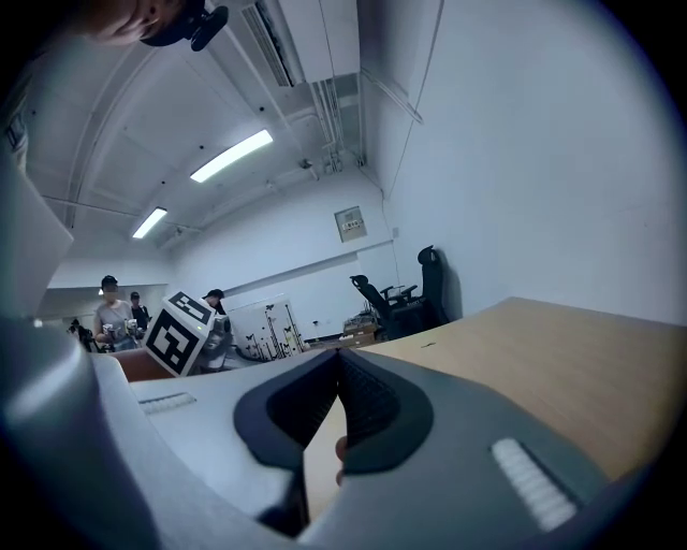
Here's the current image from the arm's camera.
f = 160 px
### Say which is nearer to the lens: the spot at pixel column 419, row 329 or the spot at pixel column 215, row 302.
the spot at pixel column 419, row 329

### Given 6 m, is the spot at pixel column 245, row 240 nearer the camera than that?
yes

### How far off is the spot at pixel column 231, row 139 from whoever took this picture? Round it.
1.6 m

